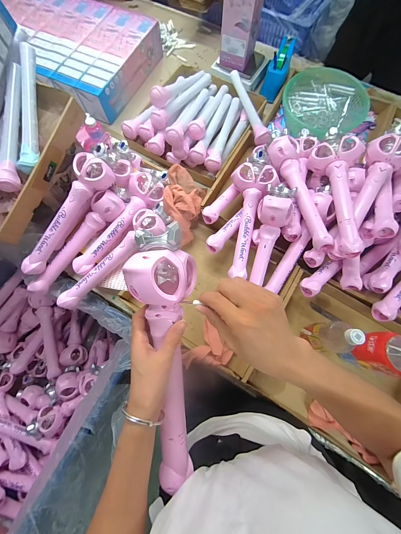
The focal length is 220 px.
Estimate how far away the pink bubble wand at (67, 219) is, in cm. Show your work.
Edges: (93, 154), (32, 275)
Physical size ~ 35.4 cm
Size in pixels = sqrt((93 - 32)**2 + (275 - 154)**2) = 136 px
Depth = focal length * physical size / size in pixels = 220 * 35.4 / 136 = 57.3 cm
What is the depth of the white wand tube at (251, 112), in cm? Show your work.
Edges: (235, 70), (264, 144)
Physical size ~ 27.5 cm
Size in pixels = sqrt((264 - 235)**2 + (144 - 70)**2) = 79 px
Depth = focal length * physical size / size in pixels = 220 * 27.5 / 79 = 76.6 cm
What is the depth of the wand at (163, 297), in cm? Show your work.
Edges: (136, 229), (181, 485)
Physical size ~ 35.7 cm
Size in pixels = sqrt((181 - 136)**2 + (485 - 229)**2) = 260 px
Depth = focal length * physical size / size in pixels = 220 * 35.7 / 260 = 30.2 cm
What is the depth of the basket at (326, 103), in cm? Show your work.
Edges: (282, 103), (370, 103)
Physical size ~ 29.8 cm
Size in pixels = 370 - 282 = 88 px
Depth = focal length * physical size / size in pixels = 220 * 29.8 / 88 = 74.5 cm
